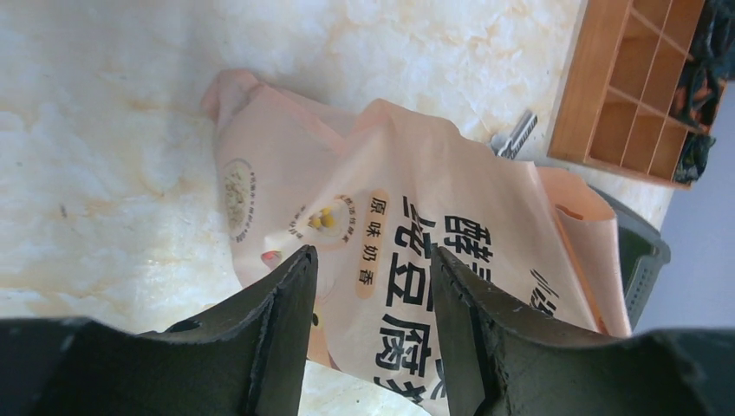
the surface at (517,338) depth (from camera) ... 6.3 cm
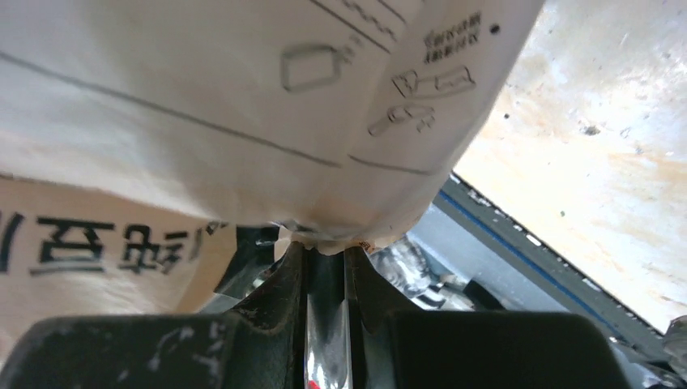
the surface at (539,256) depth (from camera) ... 35.1 cm
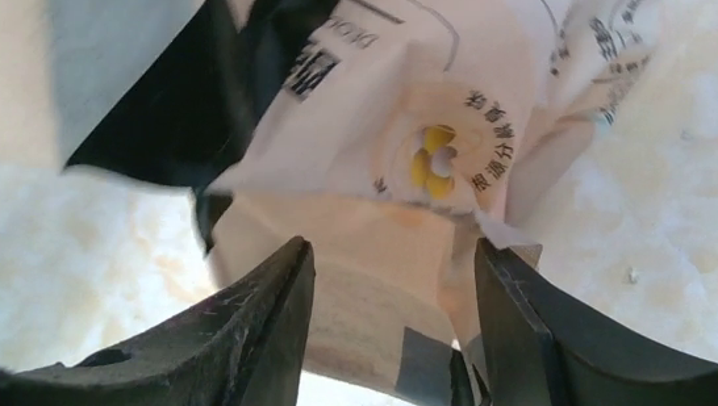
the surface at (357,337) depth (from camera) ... 15.2 cm
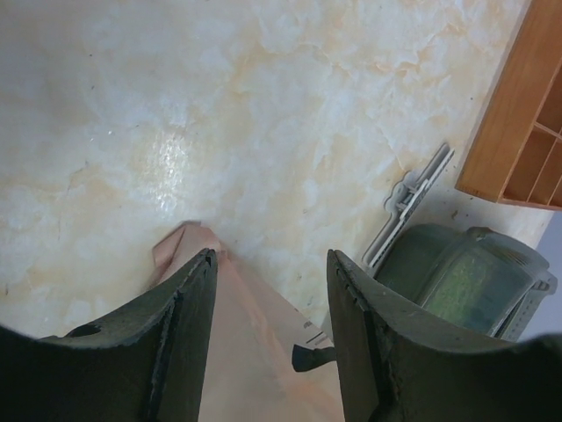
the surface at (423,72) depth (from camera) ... 32.8 cm
